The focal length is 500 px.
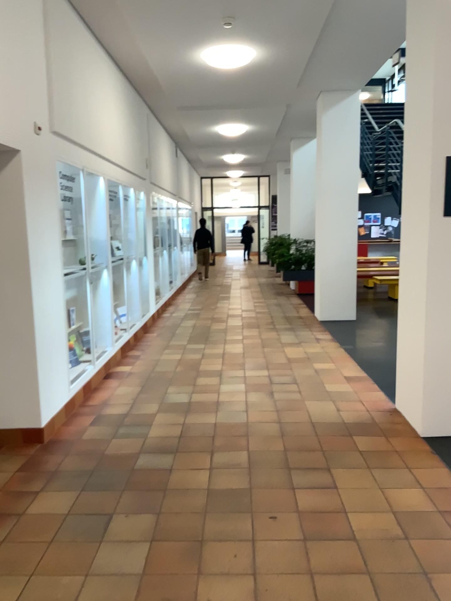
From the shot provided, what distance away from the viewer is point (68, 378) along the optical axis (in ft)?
14.1

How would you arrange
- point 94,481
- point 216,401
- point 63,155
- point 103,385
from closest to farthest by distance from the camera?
point 94,481, point 63,155, point 216,401, point 103,385

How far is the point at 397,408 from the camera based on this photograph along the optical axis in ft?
13.3

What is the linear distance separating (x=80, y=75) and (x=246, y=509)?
381cm

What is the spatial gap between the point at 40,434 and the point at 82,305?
4.55 feet

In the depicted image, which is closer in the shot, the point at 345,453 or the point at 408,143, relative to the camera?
the point at 345,453

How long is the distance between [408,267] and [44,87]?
3045 mm

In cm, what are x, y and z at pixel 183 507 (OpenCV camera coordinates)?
(-23, 118, 277)

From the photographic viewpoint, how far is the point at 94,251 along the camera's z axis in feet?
16.3

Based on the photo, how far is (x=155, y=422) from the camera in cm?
396

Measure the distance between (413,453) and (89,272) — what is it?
128 inches

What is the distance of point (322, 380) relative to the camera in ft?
16.0

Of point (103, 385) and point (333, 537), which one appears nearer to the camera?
point (333, 537)

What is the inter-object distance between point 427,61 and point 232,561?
3304 millimetres

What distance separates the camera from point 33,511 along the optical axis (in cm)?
275

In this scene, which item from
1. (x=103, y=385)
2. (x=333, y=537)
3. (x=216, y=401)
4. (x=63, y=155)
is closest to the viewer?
(x=333, y=537)

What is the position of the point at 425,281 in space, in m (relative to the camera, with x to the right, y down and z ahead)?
(1.48, -0.09, 3.72)

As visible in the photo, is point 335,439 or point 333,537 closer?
point 333,537

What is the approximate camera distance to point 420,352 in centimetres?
373

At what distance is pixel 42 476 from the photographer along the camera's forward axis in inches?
123

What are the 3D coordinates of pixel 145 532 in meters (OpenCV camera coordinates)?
(-0.40, 1.21, 2.55)

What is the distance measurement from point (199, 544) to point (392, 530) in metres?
0.97

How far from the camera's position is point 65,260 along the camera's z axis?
4.41 meters
